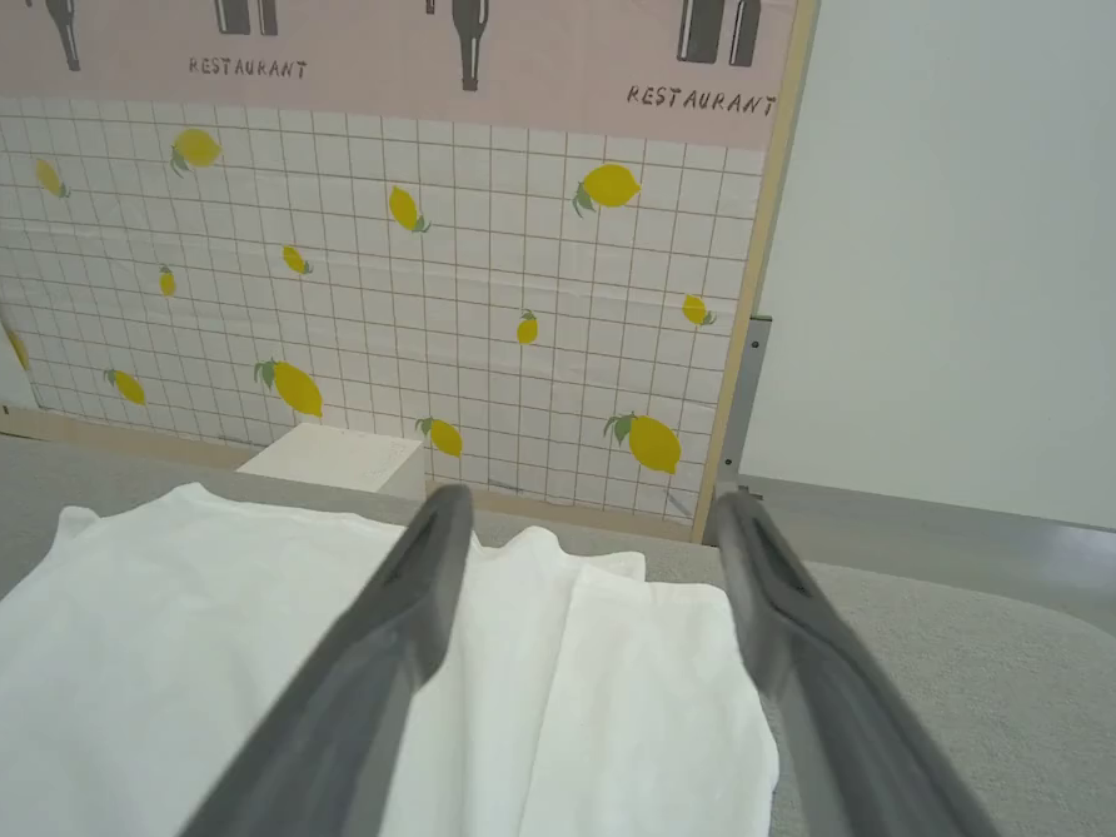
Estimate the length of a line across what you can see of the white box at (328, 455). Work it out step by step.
Actual size: about 24.5 cm
Edge pixels: (269, 446), (424, 470)
Size in the image = sqrt((424 - 269)^2 + (470 - 446)^2) = 157 px
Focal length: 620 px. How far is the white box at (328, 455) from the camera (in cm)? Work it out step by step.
Distance from the camera = focal length * actual size / size in the image = 620 * 24.5 / 157 = 96.8 cm
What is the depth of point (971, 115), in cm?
80.9
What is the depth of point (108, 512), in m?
0.43
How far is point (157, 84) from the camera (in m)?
0.83
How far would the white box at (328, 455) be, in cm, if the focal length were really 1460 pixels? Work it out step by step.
Distance from the camera = focal length * actual size / size in the image = 1460 * 24.5 / 157 = 227.8 cm
